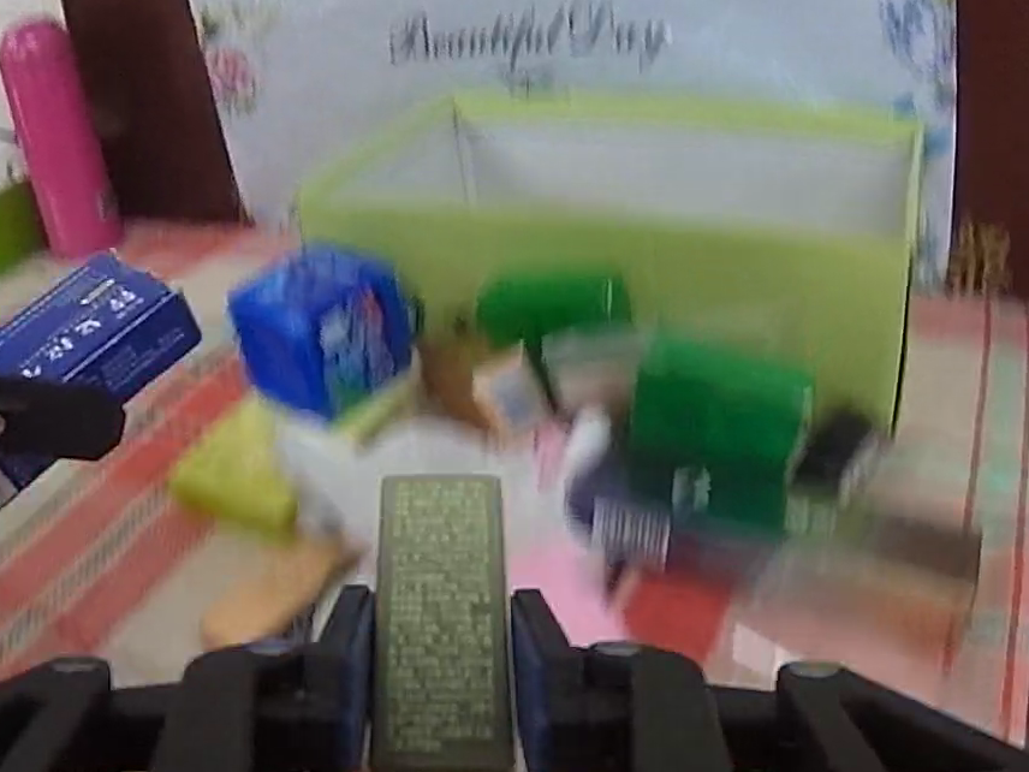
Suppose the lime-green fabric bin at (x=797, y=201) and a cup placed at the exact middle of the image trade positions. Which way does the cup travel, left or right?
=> right
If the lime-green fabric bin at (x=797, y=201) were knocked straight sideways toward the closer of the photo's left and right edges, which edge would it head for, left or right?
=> right
